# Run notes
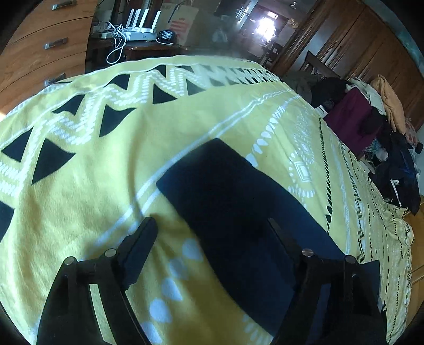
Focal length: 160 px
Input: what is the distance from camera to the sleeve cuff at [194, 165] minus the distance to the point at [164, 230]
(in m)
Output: 0.037 meters
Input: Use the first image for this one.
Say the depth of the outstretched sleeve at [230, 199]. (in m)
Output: 0.145 meters
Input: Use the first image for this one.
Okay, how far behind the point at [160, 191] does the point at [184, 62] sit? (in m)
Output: 0.162 meters
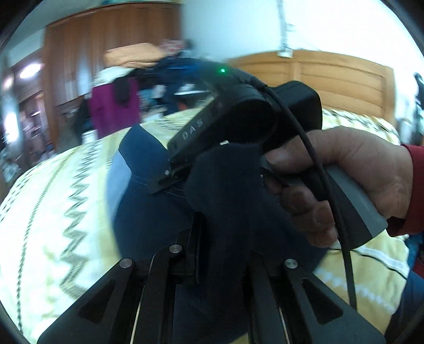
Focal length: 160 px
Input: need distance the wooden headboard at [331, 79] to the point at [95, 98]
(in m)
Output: 1.702 meters
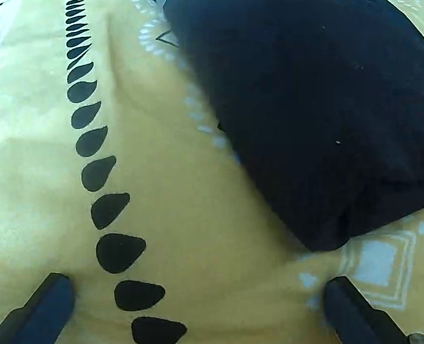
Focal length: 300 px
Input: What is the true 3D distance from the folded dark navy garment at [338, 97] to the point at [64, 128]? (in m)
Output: 0.125 meters
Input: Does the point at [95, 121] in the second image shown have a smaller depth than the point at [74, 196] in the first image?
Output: No
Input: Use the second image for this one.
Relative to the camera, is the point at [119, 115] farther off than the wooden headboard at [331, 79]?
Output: Yes
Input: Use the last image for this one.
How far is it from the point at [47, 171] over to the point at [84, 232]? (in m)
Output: 0.035 meters
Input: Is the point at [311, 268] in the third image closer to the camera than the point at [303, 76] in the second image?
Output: Yes
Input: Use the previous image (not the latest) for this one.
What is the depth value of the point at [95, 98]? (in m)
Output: 0.981 meters
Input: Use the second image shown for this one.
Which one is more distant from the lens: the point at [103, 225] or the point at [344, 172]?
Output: The point at [103, 225]
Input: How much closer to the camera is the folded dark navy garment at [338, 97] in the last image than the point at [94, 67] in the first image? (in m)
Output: 0.453 meters
